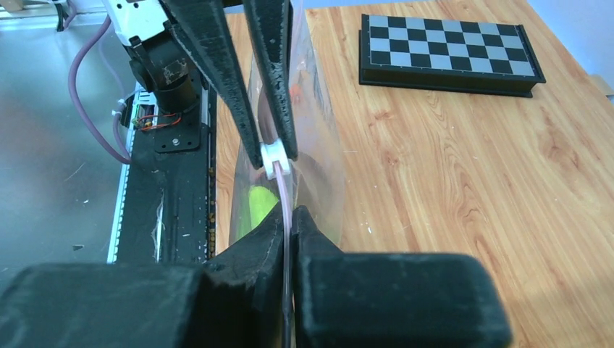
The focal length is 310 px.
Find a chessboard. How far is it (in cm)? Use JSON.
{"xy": [472, 57], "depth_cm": 55.7}
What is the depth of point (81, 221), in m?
0.431
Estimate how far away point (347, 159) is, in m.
0.490
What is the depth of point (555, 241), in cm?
42.6
